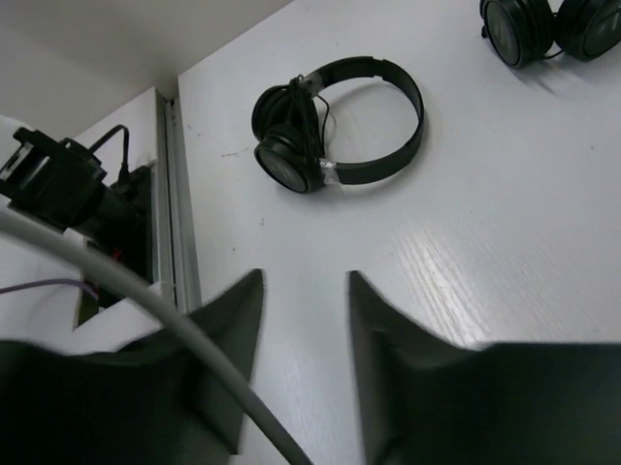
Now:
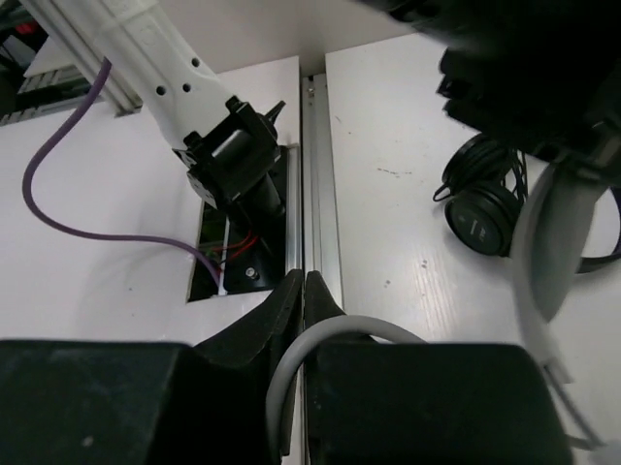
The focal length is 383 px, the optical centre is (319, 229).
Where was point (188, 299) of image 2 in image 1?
[75, 326]
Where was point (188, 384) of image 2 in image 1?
on the gripper
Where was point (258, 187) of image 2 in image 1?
[97, 205]
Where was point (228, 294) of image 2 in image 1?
[104, 309]
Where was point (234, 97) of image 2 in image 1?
[22, 128]
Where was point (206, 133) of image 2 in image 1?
[7, 164]
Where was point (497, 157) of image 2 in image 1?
[285, 103]
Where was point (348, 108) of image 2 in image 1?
[198, 114]
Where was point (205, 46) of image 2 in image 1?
[68, 104]
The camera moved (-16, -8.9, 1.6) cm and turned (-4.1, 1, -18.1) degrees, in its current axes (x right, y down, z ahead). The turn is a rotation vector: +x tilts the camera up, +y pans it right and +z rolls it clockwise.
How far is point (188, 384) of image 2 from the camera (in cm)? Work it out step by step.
In image 1: it moves with the camera, so can't triangulate
Depth by eye ≈ 3.2 cm
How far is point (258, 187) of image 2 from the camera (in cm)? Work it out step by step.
In image 1: (97, 205)
Lens distortion: small
Without the rotation = (97, 205) rotated by (4.1, -1, 18.1) degrees = (108, 107)
Parallax in x = 108 - 258 = -150 px
Pixels from centre = 108 - 319 = -211 px
Depth = (focal length * move right - pixels from centre * move ahead) / parallax = (383 * (-16) - (-211) * 1.6) / (-150) = (-6128 - (-337.6)) / (-150) = -5790.4 / (-150) = 38.6 cm
